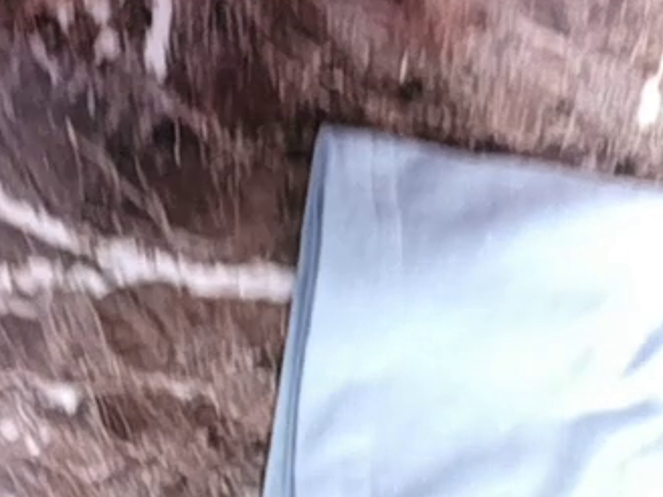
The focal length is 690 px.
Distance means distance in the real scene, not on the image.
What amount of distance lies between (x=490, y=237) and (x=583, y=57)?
0.064 metres

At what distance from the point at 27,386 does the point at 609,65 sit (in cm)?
19.2

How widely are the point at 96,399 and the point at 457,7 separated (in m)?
0.147

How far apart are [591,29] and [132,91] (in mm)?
135

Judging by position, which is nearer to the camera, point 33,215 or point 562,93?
point 33,215

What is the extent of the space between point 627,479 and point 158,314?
5.83 inches

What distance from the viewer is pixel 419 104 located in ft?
0.609

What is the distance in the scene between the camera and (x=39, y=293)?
0.172 metres

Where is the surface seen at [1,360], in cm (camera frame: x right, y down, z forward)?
(-8.9, 3.1, 17.1)

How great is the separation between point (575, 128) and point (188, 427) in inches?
5.43

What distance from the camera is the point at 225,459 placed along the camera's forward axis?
0.596 feet

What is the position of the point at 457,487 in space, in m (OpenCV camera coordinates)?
(0.035, 0.068, 0.187)

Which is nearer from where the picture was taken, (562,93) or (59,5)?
(59,5)

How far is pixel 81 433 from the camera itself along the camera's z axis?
0.575 ft

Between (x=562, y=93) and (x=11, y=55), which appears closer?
(x=11, y=55)

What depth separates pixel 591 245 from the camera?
0.189 meters

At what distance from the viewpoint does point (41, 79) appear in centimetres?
17.0

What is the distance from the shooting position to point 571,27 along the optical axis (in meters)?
0.192

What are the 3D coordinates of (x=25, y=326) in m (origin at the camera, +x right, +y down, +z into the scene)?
(-0.081, 0.022, 0.172)

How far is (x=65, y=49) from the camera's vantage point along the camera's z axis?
170 millimetres

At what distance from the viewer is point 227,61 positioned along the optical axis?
17.7cm
